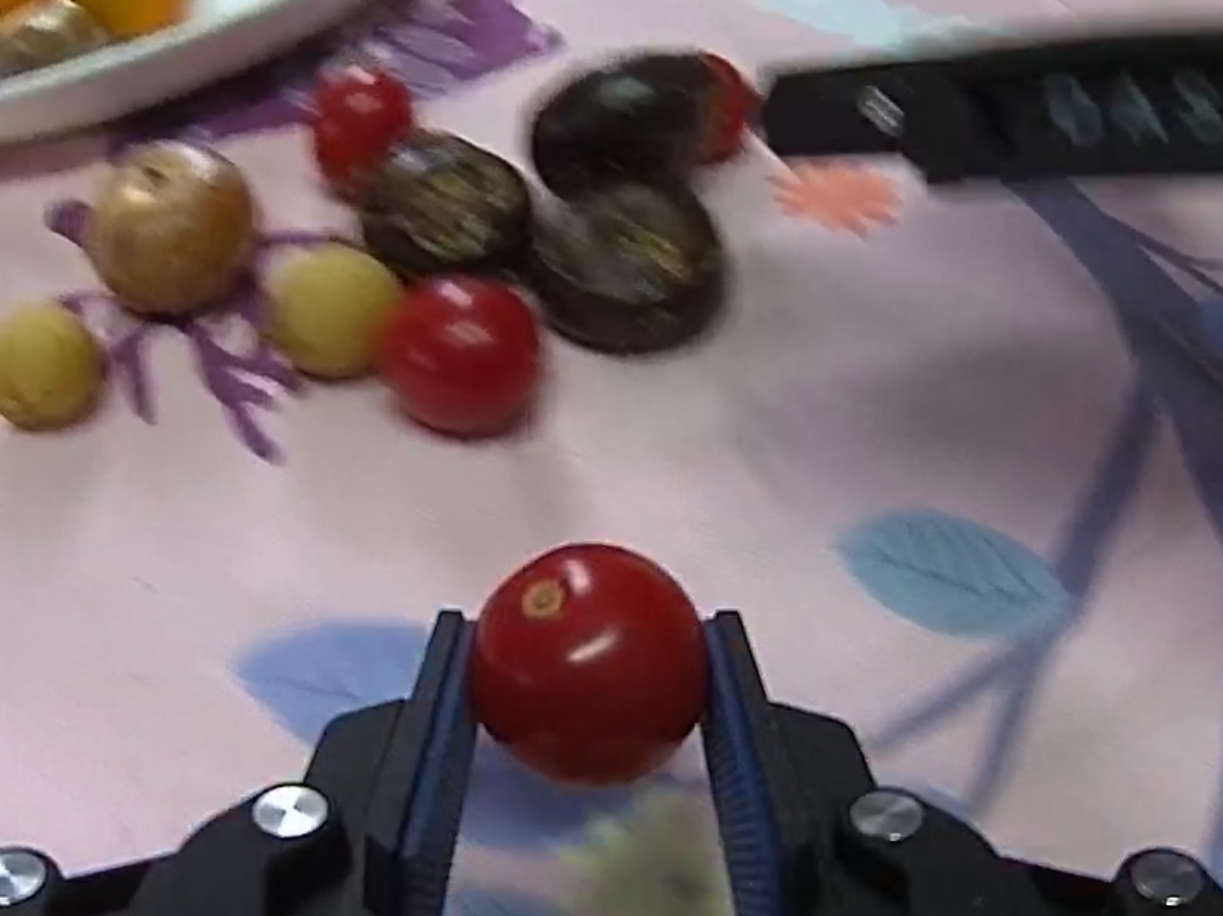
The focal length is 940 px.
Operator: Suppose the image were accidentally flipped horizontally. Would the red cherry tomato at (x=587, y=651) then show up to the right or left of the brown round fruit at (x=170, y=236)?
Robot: left
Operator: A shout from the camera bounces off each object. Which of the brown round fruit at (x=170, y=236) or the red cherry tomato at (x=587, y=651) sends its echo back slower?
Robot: the brown round fruit
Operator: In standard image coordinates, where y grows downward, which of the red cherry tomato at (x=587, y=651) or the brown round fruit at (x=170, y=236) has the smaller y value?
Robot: the brown round fruit
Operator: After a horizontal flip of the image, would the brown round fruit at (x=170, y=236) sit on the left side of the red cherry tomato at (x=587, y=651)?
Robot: no
